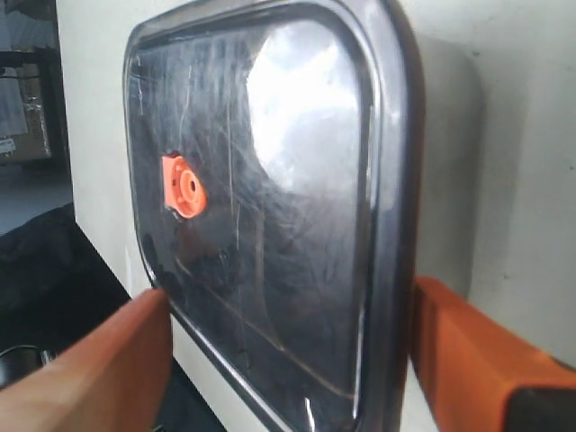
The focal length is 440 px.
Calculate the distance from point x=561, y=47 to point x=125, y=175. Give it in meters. 0.526 meters
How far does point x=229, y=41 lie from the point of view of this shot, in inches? 6.3 inches
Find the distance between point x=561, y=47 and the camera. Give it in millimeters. 138 millimeters
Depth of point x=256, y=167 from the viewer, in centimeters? 15.5 centimeters
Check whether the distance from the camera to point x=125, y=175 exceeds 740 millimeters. No
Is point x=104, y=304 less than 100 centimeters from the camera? No
